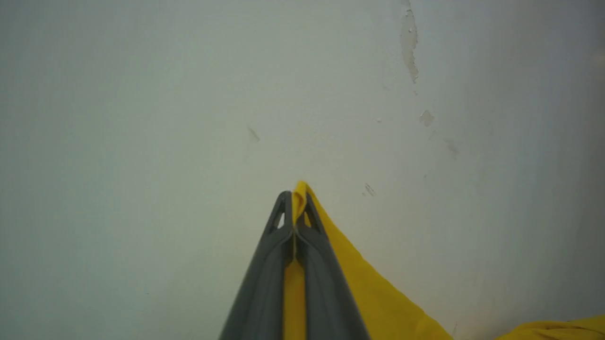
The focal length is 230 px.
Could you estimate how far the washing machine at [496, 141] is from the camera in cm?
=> Not in the image
Quick one: the spot at pixel [554, 71] nearer the lens than the pale wall at [142, 117]? Answer yes or no.
=> No
